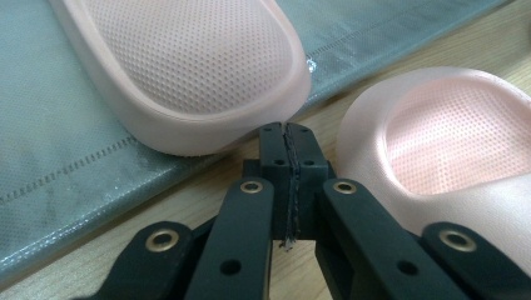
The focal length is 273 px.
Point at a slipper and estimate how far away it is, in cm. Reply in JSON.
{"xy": [188, 69], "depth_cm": 10.1}
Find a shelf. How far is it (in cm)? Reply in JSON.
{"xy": [57, 169], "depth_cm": 11.0}
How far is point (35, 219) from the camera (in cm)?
10.1
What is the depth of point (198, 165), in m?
0.119
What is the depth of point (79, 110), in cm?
12.3
